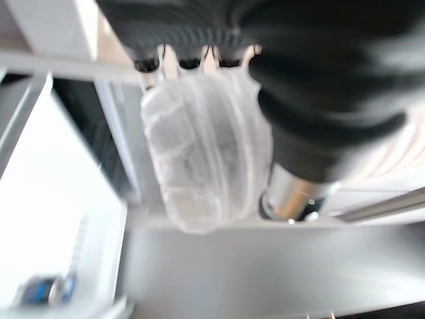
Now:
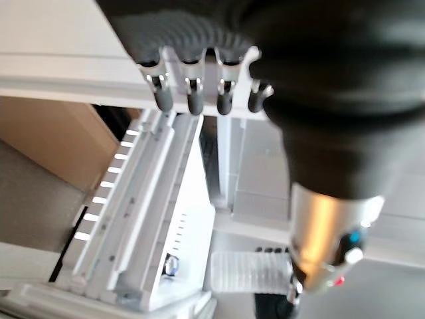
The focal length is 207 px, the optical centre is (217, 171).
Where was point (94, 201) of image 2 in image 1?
out of view
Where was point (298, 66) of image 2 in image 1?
on the gripper
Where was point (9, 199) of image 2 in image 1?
out of view
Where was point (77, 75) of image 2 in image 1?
out of view
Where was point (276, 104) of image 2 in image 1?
on the gripper
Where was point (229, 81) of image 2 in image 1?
moved
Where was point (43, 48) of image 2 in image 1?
out of view
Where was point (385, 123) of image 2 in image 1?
on the gripper
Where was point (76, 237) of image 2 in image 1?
out of view
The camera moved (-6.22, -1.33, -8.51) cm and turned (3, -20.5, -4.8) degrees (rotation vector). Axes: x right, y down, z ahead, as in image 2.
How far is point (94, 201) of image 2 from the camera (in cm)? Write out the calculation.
Same point in image 1: out of view, so can't triangulate
Estimated depth ≈ 34.9 cm
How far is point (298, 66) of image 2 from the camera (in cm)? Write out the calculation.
Same point in image 1: it moves with the camera, so can't triangulate
Estimated depth ≈ 5.3 cm
